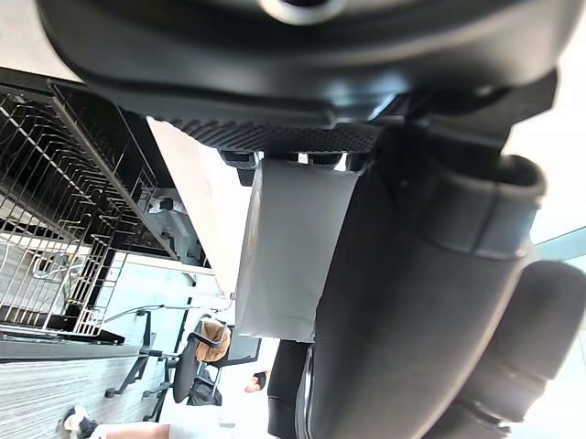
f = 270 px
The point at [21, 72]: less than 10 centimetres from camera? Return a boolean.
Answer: false
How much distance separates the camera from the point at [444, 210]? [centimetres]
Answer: That's 4.2 centimetres.
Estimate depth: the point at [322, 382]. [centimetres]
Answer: About 6.1 centimetres from the camera.
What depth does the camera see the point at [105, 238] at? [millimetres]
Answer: 641 millimetres from the camera.
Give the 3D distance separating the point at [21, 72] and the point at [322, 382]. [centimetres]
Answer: It's about 35.7 centimetres.
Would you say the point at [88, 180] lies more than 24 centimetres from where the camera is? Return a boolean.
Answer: true
